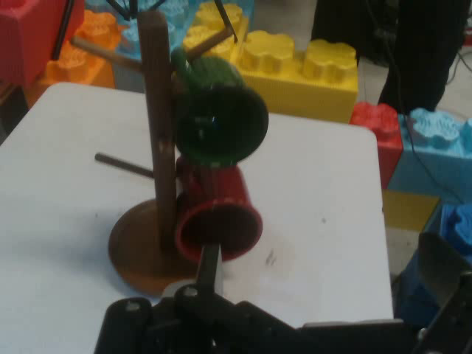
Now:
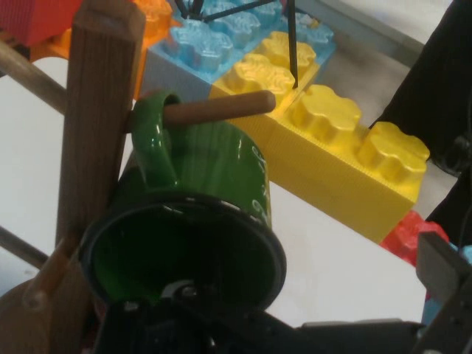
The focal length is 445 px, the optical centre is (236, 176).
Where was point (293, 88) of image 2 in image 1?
[234, 42]
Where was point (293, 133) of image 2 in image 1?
[248, 76]
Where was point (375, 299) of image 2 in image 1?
[343, 153]
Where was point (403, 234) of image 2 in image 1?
[360, 121]
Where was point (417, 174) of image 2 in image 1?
[351, 69]
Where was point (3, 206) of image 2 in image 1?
[83, 183]
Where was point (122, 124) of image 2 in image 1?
[169, 68]
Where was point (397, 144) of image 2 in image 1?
[329, 53]
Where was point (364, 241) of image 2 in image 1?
[324, 123]
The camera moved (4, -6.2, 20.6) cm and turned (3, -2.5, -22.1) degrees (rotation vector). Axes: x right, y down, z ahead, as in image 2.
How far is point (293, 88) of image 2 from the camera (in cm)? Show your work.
Match in image 1: (234, 42)
Lens distortion: small
With the camera's turn undone = (234, 42) rotated by (-3, 2.5, 22.1) degrees = (298, 79)
Parallax in y = 79 − 88 = -9 px, too small to triangulate
Estimated depth ≈ 92.7 cm
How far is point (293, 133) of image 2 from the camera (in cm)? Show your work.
Match in image 1: (248, 76)
Lens distortion: small
With the camera's turn undone = (248, 76) rotated by (-3, 2.5, 22.1) degrees = (299, 115)
Parallax in y = 115 − 133 = -18 px
Pixels from centre = 115 − 176 = -61 px
Depth = (focal length × move down − pixels from centre × move ahead) ÷ parallax = (445 × (-6.2) − (-61) × 20.6) ÷ (-18) = (-2759 − (-1256.6)) ÷ (-18) = -1502.4 ÷ (-18) = 83.5 cm
